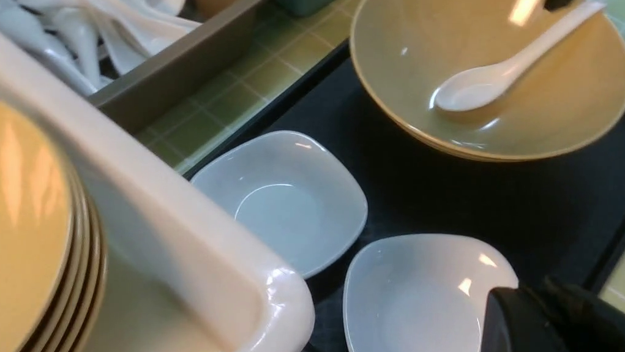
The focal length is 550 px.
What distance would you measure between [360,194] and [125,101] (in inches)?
7.72

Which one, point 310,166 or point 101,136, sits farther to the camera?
point 310,166

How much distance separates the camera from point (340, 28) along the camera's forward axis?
56.9cm

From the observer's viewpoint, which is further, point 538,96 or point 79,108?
point 538,96

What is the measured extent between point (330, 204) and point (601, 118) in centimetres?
21.1

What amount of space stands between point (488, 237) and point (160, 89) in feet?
0.96

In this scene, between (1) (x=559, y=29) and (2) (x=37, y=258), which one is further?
(1) (x=559, y=29)

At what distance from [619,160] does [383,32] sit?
0.749 ft

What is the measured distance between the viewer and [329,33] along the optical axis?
1.854 ft

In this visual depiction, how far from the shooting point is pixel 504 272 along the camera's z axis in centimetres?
38.5

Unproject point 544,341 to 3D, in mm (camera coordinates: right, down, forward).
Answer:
(39, 28, 91)

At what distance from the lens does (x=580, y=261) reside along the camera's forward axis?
0.41m

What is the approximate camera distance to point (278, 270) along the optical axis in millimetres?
270

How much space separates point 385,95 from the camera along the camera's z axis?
17.84 inches

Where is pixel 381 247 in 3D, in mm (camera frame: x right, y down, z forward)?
(51, 53, 405)

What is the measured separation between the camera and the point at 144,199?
303 mm

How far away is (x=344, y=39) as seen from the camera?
550 mm

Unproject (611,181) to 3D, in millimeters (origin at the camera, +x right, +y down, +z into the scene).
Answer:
(248, 5, 454)

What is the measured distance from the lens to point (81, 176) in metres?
0.36

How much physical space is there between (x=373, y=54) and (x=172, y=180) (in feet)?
0.76

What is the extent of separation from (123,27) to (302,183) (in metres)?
0.23
